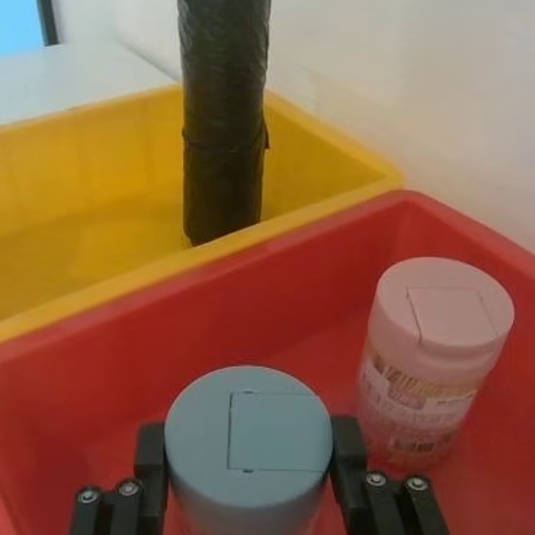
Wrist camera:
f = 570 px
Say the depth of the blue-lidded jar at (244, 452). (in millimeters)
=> It's about 163 mm away.
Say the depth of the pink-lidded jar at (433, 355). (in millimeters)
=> It's about 196 mm away.
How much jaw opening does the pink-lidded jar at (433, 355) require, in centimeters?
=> Around 4.5 cm across.
